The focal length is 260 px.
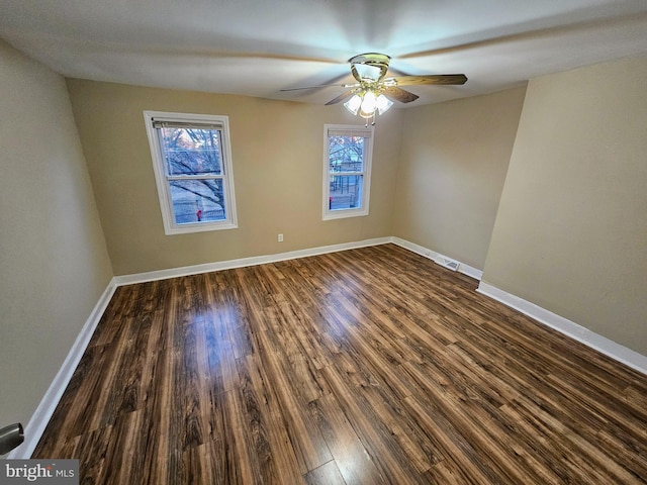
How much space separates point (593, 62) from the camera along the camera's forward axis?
2.03 metres

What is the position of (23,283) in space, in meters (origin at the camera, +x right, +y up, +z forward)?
(-1.78, -0.24, 1.55)

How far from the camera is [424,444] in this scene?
1.52 metres

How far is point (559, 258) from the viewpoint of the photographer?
2475mm

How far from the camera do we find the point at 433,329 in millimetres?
2506

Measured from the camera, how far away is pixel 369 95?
2080 mm

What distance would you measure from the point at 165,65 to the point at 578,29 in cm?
278

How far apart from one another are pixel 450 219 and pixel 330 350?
2.64 meters

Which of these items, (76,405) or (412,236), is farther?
(412,236)

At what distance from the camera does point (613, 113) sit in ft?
6.69

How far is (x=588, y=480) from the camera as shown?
1.36 metres

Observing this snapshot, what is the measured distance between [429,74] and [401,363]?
98.6 inches

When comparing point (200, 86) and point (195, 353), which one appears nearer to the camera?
point (195, 353)

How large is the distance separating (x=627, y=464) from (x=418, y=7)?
2.64 meters

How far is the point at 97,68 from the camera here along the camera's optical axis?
7.27 ft

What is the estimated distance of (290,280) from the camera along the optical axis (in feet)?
11.3

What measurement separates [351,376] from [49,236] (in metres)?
2.43

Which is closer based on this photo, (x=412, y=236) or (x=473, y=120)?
(x=473, y=120)

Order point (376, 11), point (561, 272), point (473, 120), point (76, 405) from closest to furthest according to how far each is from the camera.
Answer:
point (376, 11), point (76, 405), point (561, 272), point (473, 120)

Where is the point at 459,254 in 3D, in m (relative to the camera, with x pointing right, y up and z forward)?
(1.92, -0.16, 3.71)

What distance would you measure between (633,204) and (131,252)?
487 centimetres

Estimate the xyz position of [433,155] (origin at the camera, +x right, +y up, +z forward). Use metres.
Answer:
(1.63, 1.30, 3.89)

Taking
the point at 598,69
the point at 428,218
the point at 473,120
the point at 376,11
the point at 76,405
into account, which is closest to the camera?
the point at 376,11
